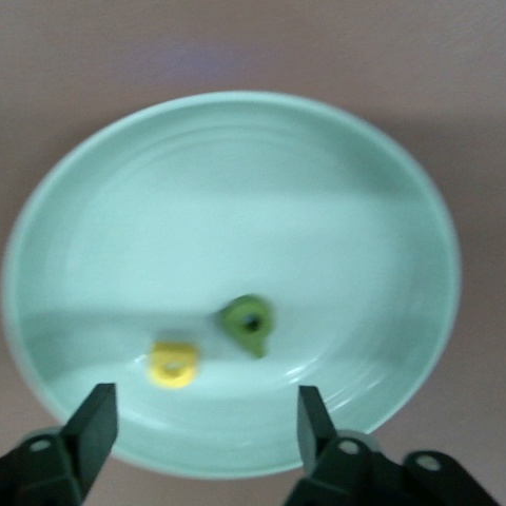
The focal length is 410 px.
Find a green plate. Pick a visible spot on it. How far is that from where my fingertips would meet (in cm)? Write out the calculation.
Where the fingertips would meet: pixel (209, 403), depth ≈ 16.4 cm
Green plate: pixel (211, 199), depth ≈ 17.9 cm
Ahead = object depth - fingertip depth = 17.9 - 16.4 = 1.5 cm
Right of the fingertips ≈ 0.0 cm
Down from the fingertips ≈ -8.4 cm
Distance = √(ahead² + right² + down²) = √(1.5² + 0.0² + (-8.4)²) = 8.5 cm
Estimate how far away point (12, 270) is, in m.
0.162
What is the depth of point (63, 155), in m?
0.172
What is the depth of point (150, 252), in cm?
18.8
